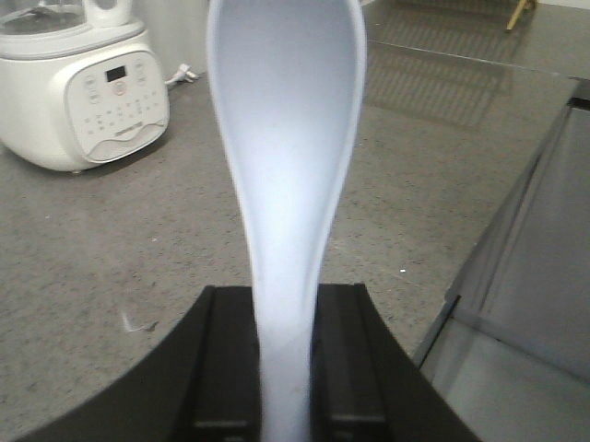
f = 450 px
The additional distance from the camera to the spot at pixel (543, 350), beyond the spot at pixel (405, 341), is 760 millimetres.
Seen from the camera, the spot at pixel (338, 54) lies at a depth of 106 millimetres.
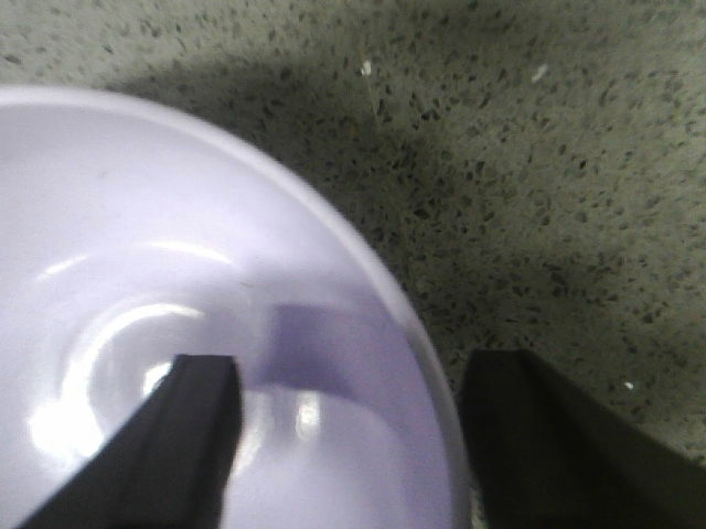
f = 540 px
Seen from the camera, the lavender bowl near (132, 276) lies at a depth of 139 millimetres.
